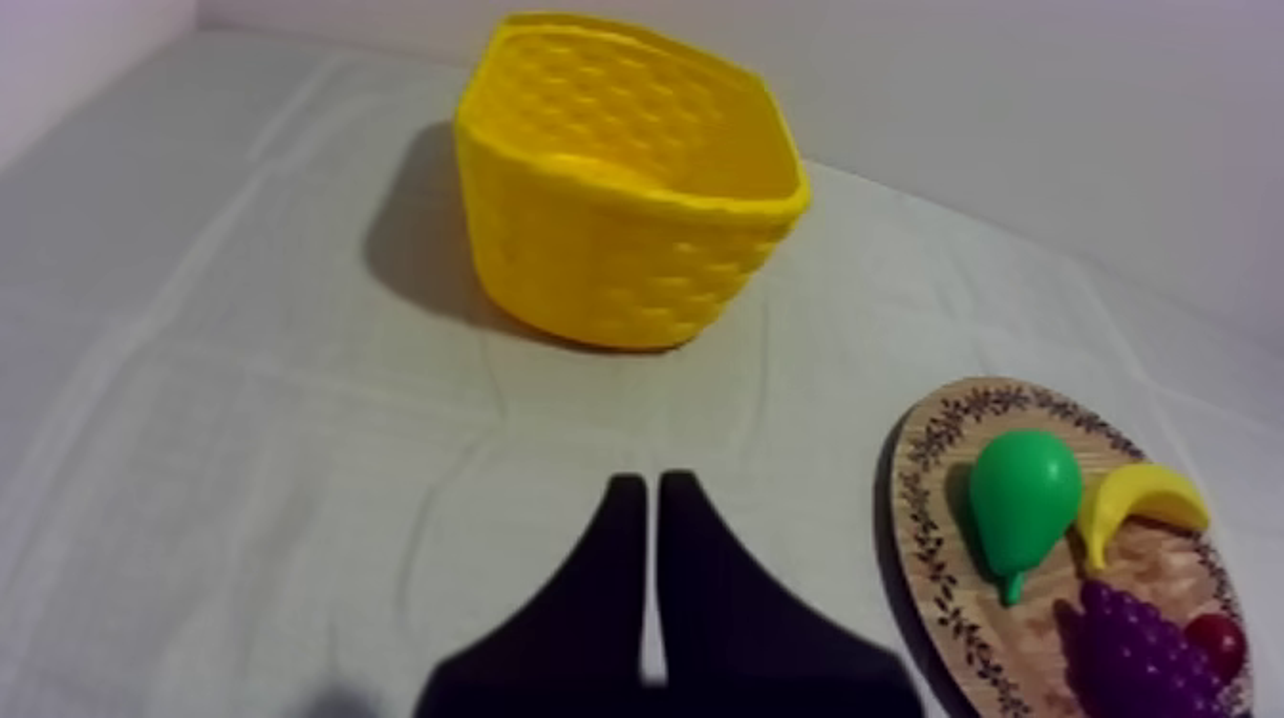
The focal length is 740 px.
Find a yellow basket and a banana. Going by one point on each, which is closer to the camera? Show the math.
Yellow basket: pixel (644, 239), depth ~ 35.4 cm
Banana: pixel (1143, 489), depth ~ 41.6 cm
Depths: 35.4 < 41.6
Closer to the camera: yellow basket
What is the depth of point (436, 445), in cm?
34.4
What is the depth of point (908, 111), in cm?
66.6
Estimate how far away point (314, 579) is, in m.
0.273
